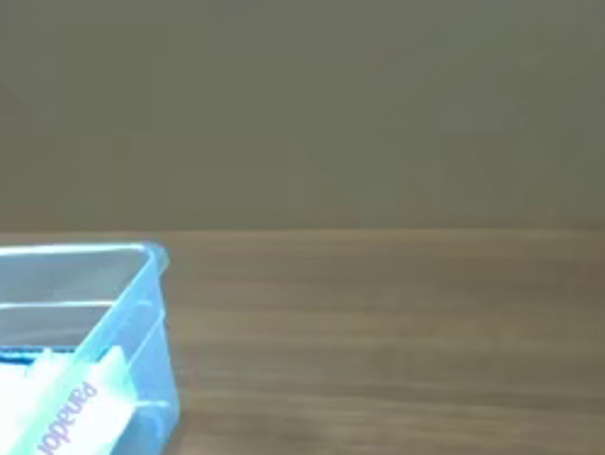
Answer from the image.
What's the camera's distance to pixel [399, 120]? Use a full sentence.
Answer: The camera's distance to pixel [399, 120] comes out to 61.1 cm.
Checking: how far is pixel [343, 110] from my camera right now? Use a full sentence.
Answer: In this image, the depth of pixel [343, 110] is roughly 62.1 cm.
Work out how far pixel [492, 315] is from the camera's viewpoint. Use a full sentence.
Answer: The camera is separated from pixel [492, 315] by 49.9 cm.
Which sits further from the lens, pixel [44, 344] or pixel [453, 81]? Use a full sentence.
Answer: Of pixel [453, 81] and pixel [44, 344], the one sitting further away is pixel [453, 81].
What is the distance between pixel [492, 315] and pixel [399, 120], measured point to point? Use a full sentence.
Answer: Pixel [492, 315] and pixel [399, 120] sit about 18.4 cm from each other.
